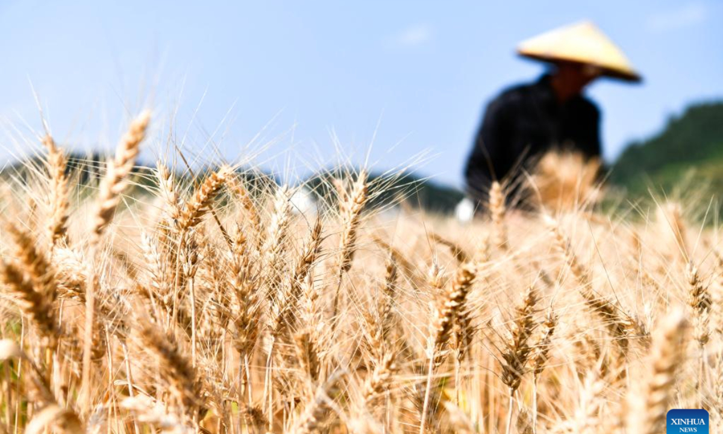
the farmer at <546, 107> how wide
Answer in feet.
1.4 feet

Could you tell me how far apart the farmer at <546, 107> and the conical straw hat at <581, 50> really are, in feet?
0.9 feet

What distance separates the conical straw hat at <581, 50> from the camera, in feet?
7.5 feet

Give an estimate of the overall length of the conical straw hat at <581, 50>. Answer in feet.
1.4 feet

